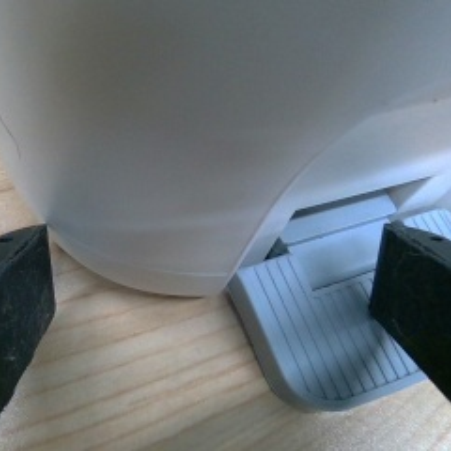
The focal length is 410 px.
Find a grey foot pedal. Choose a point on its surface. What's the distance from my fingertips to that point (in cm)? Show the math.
Where the fingertips would meet: at (205, 252), depth ≈ 11.4 cm
Grey foot pedal: at (335, 363), depth ≈ 9.9 cm
Forward = object depth - fingertip depth = 9.9 - 11.4 = -1.5 cm
Right of the fingertips ≈ 3.0 cm
Down from the fingertips ≈ 2.6 cm
Total distance = sqrt(forward^2 + right^2 + down^2) = sqrt((-1.5)^2 + 3.0^2 + 2.6^2) = 4.2 cm
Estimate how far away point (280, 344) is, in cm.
9.9
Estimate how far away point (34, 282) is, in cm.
8.2
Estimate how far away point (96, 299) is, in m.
0.110
